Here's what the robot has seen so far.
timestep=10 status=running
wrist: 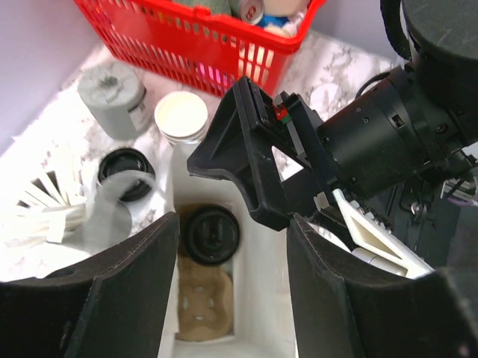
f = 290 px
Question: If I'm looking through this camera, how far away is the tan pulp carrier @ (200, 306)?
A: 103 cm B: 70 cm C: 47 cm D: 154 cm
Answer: C

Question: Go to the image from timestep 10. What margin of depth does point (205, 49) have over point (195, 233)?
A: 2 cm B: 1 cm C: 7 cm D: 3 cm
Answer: C

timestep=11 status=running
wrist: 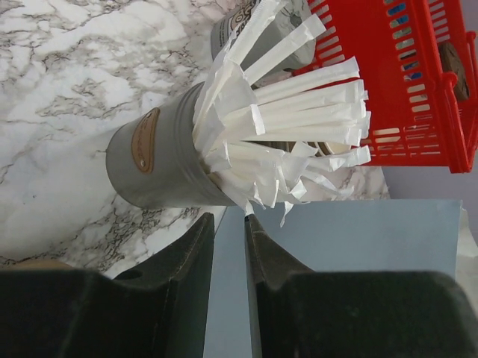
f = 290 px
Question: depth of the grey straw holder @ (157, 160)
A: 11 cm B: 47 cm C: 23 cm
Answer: C

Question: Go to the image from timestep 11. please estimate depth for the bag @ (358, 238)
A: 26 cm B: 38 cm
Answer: A

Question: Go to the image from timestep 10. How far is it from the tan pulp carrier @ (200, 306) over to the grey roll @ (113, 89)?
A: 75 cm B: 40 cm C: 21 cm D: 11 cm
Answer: B

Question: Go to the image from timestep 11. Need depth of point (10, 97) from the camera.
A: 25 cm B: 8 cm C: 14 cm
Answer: A

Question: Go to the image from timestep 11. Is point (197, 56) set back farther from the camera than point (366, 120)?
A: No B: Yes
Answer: B

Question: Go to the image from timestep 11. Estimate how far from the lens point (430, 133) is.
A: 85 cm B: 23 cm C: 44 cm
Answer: C

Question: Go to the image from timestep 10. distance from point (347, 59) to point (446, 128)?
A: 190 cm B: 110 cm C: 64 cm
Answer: C

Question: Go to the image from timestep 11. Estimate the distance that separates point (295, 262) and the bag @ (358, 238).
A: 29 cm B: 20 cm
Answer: B

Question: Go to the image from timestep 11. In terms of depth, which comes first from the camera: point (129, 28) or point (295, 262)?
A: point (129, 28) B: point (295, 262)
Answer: B

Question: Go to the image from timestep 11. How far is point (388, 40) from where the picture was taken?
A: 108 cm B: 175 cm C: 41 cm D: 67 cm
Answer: C

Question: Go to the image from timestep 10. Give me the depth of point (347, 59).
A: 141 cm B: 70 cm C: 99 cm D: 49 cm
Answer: B

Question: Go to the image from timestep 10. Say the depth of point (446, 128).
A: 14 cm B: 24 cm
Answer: A

